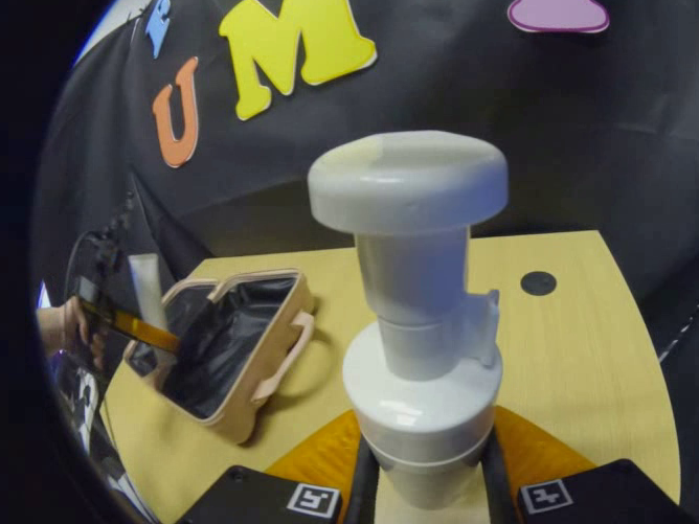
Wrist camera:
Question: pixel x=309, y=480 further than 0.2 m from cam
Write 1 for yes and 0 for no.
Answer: 0

